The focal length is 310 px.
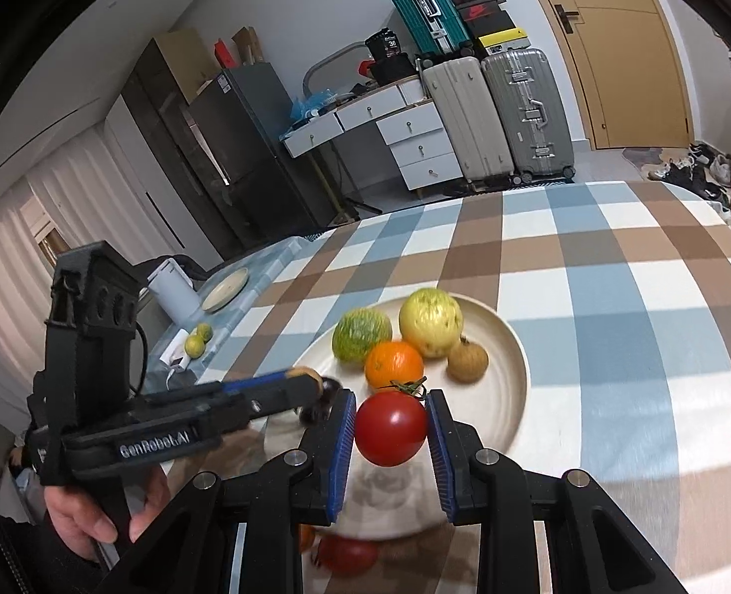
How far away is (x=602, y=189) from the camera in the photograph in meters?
0.31

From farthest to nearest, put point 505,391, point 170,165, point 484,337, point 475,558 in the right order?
1. point 170,165
2. point 484,337
3. point 505,391
4. point 475,558

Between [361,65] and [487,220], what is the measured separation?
205.1 cm

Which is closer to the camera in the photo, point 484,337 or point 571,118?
point 484,337

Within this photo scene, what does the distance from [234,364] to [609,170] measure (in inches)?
76.84

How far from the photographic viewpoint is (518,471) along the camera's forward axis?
6.5 cm

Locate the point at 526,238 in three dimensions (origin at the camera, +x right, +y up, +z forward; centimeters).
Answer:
(17.9, 6.9, 30.6)

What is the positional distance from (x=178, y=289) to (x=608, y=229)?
4.131ft

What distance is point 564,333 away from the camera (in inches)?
7.65

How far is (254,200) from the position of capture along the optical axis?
7.864 ft

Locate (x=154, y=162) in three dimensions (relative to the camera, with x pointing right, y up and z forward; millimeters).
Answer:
(-2341, 1537, 2549)

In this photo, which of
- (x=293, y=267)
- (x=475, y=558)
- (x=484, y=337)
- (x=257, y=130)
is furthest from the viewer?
(x=257, y=130)

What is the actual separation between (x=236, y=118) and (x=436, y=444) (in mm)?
2542

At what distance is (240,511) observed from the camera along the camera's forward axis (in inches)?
2.45

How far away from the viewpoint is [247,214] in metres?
2.57

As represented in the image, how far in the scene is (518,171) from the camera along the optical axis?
1465 millimetres

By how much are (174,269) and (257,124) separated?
146.3 cm

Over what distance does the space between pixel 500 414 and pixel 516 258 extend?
0.18 metres

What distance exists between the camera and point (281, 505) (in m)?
0.06

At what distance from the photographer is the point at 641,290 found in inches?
7.04

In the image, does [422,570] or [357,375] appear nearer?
[422,570]

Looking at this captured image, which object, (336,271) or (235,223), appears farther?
(235,223)

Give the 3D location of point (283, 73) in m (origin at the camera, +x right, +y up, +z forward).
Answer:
(-0.745, 1.960, 2.070)
